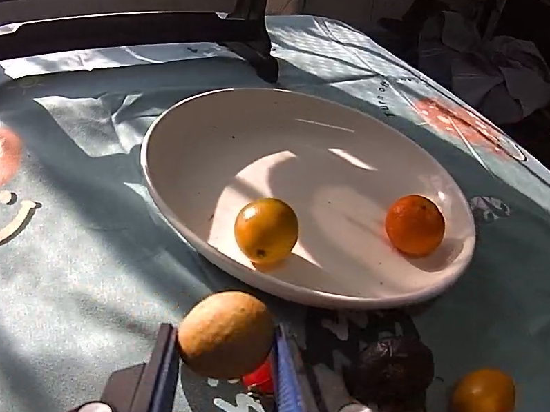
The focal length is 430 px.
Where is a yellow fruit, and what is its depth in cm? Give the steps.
Location: (266, 231)
Edge pixels: (245, 206), (288, 255)
Span in the image = √((288 - 245)² + (255 - 206)²) = 65 px
Actual span ≈ 3.8 cm
Depth = focal length × actual span / span in the image = 430 × 3.8 / 65 = 25.1 cm
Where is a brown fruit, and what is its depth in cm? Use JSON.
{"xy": [226, 335], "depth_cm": 11.2}
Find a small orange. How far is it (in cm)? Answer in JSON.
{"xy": [414, 226], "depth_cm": 27.4}
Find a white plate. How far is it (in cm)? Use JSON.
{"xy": [195, 121], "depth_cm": 35.3}
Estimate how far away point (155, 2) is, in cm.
98.7
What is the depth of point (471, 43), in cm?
106.8
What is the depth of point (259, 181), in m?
0.330
